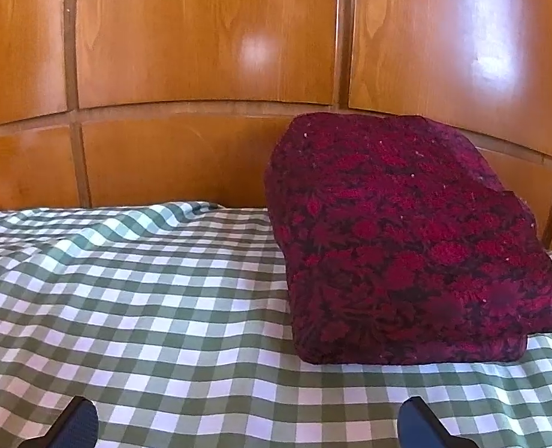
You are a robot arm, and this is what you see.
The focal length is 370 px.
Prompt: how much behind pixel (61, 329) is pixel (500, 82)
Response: 18.9 centimeters

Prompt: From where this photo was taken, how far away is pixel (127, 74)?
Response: 46.2 centimeters

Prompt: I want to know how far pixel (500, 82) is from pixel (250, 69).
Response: 35.2 centimeters

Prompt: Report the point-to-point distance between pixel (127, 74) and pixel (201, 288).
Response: 34.3 centimeters

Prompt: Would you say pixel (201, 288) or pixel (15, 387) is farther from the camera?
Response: pixel (201, 288)

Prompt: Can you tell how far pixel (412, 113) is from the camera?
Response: 46.9 centimeters

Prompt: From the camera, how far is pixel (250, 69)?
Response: 46.0 centimeters

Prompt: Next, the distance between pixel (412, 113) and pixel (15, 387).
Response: 52.8 centimeters

